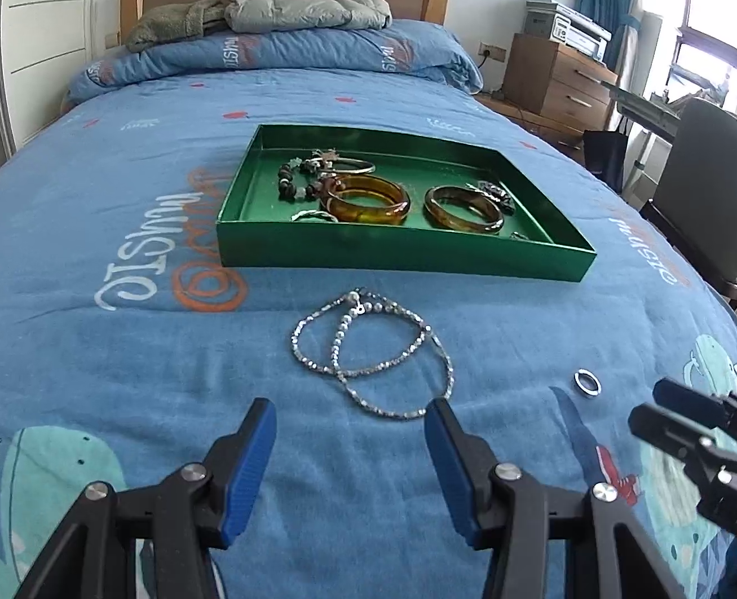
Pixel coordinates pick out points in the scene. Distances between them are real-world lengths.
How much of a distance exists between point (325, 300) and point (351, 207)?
3.65 inches

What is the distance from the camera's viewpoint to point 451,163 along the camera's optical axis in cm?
41.3

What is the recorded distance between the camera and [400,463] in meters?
0.147

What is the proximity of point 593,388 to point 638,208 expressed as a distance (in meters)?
2.011

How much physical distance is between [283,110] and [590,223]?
0.508m

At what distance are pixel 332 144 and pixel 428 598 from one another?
1.371 feet

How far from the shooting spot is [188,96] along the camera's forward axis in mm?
618

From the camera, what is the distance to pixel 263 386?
16.5 cm

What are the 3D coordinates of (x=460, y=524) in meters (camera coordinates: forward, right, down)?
(0.070, 0.024, 0.055)

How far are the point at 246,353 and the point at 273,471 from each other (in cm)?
6.6

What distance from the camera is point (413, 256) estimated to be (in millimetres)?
233

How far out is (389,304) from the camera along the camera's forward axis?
21.0 centimetres

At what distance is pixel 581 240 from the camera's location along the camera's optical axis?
0.893 ft

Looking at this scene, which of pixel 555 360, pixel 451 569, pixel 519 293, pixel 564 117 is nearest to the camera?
pixel 451 569

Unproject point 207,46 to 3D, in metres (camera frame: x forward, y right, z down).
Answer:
(0.844, -0.528, -0.867)

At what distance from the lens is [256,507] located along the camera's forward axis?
125 mm

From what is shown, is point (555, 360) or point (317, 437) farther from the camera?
point (555, 360)

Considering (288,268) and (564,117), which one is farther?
(564,117)

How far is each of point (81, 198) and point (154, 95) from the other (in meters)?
0.606

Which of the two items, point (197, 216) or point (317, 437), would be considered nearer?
point (317, 437)

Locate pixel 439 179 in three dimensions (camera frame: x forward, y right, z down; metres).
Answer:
(0.370, 0.081, -0.135)

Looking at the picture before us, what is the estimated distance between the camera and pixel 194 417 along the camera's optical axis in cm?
14.7

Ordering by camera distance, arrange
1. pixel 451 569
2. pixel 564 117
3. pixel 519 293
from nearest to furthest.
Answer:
pixel 451 569 → pixel 519 293 → pixel 564 117
